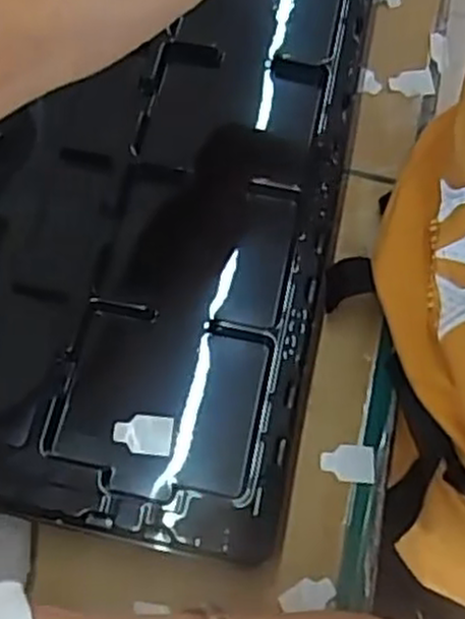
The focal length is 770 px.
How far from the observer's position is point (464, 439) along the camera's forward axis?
12.82 inches

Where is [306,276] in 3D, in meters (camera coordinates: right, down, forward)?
(0.037, -0.017, 0.387)

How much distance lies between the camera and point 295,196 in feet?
1.319

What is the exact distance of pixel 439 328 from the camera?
1.121ft

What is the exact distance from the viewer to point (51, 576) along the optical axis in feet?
1.240

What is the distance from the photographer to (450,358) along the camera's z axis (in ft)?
1.097

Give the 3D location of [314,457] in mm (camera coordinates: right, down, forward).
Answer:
(42, 75, 407)

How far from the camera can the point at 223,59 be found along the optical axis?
0.442 meters

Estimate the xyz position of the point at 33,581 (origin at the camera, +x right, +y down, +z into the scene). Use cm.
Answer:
(-9.4, 12.7, 37.5)

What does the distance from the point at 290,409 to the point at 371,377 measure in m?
0.061

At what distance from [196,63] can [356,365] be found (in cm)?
19.4

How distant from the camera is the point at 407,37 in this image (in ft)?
1.649

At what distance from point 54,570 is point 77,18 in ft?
0.848

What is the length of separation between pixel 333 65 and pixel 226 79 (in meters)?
0.067

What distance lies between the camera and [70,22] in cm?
24.2

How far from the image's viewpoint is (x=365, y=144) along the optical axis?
46.1 centimetres
